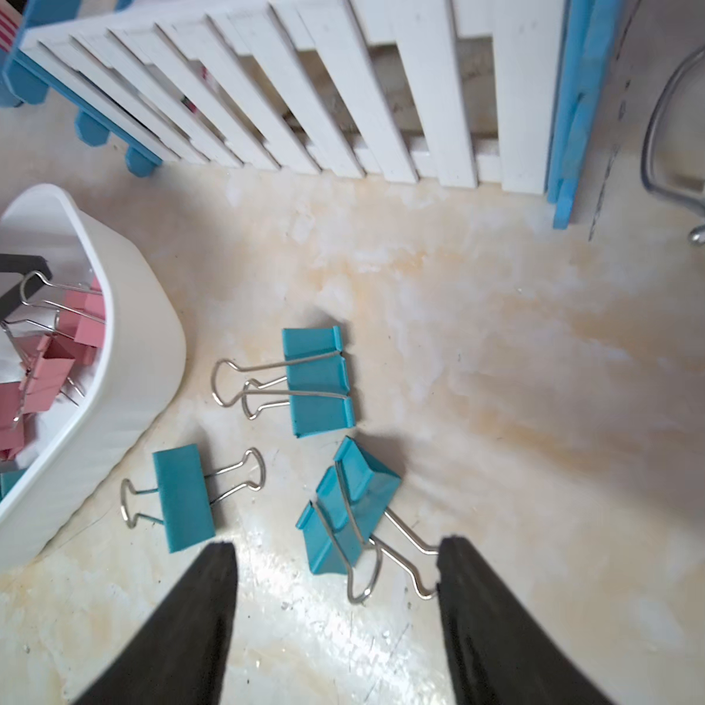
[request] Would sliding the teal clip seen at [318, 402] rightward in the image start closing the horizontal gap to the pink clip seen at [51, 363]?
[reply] no
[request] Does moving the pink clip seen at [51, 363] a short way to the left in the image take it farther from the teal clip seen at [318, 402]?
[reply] yes
